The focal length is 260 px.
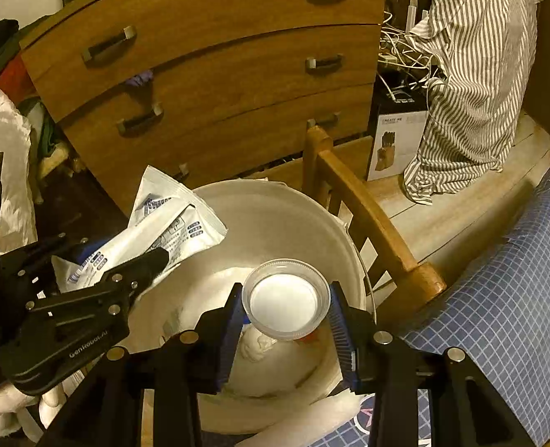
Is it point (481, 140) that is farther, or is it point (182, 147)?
point (481, 140)

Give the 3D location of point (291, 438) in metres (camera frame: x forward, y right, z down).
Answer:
(0.125, 0.009, 0.143)

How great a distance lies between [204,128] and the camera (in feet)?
1.652

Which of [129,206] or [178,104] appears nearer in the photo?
[178,104]

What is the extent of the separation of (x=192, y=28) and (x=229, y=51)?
87mm

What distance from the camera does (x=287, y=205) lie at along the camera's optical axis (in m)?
0.258

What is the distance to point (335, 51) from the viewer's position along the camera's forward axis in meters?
0.460

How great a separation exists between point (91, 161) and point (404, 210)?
3.029ft

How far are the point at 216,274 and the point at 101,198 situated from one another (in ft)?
1.418

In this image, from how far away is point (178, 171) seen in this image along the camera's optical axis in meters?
0.559

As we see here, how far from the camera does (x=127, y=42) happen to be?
28.7 centimetres

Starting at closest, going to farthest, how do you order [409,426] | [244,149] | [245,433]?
[409,426] → [245,433] → [244,149]

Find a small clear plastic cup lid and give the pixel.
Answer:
[287, 298]

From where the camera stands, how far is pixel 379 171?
2.733ft

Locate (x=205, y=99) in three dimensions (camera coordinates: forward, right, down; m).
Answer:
(0.451, -0.140, -0.246)

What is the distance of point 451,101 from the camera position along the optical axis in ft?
1.966

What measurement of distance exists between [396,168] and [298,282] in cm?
85.7

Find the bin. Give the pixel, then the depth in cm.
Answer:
(283, 216), 27.2 cm

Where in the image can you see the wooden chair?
[365,211]

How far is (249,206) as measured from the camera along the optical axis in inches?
10.92
